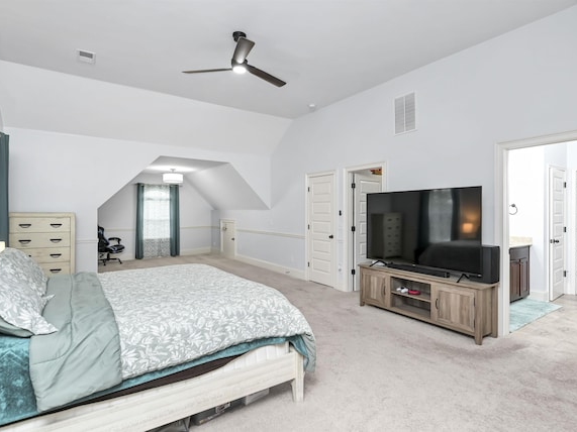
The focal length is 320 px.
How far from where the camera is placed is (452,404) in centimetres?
210

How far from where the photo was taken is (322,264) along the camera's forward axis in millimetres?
5542

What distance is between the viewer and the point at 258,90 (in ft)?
15.2

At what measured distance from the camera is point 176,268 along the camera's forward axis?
322cm

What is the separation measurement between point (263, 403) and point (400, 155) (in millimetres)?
3335

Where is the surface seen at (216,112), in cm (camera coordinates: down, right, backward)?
(-177, -122, -546)

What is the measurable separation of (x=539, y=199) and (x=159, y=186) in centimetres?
846

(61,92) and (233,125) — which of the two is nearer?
(61,92)

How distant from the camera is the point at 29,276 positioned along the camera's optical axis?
7.43 feet

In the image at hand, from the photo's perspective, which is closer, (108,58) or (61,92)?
(108,58)

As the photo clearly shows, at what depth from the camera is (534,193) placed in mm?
4565

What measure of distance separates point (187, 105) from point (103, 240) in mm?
4253

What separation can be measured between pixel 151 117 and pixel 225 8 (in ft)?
9.71

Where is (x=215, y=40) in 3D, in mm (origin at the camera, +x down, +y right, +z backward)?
(-1796, -742, -3273)

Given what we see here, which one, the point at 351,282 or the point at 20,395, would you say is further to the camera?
the point at 351,282

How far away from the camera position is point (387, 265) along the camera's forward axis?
13.7 ft

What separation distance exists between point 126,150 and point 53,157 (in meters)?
1.04

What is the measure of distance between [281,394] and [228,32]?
323 centimetres

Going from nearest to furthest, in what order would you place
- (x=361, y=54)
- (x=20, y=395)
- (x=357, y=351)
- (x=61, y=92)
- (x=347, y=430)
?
(x=20, y=395), (x=347, y=430), (x=357, y=351), (x=361, y=54), (x=61, y=92)

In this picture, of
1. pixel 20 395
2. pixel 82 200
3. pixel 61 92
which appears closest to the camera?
pixel 20 395

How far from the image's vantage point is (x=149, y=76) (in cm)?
419

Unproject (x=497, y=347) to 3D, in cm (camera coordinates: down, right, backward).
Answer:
(126, 199, -296)

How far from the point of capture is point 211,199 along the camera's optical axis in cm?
918
